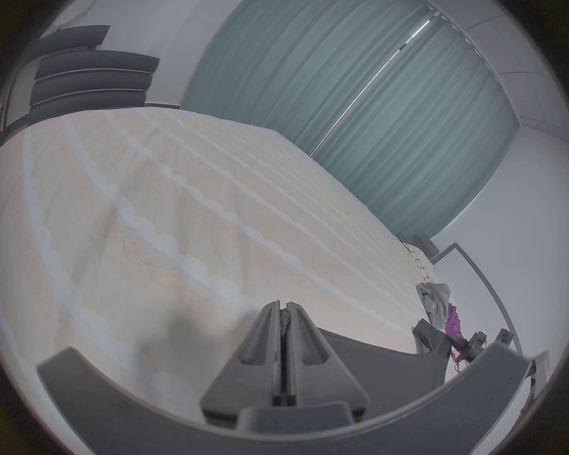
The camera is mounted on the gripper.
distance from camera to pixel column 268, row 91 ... 44.4 in
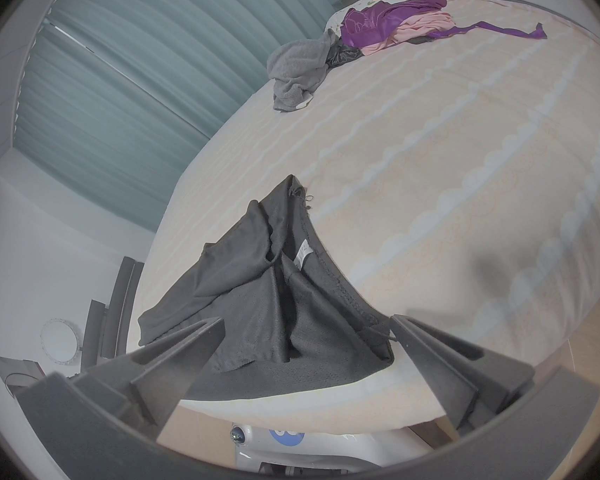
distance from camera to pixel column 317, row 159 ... 8.9 in
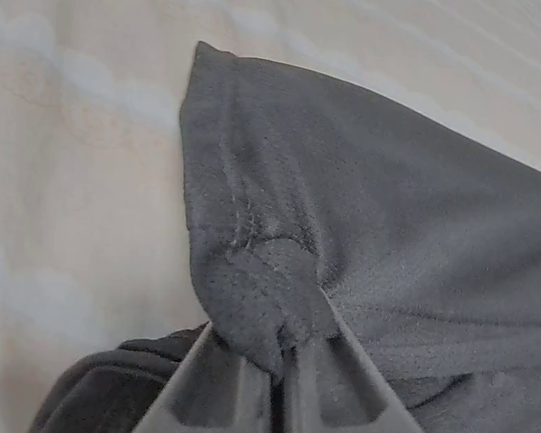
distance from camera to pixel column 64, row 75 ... 4.6 in
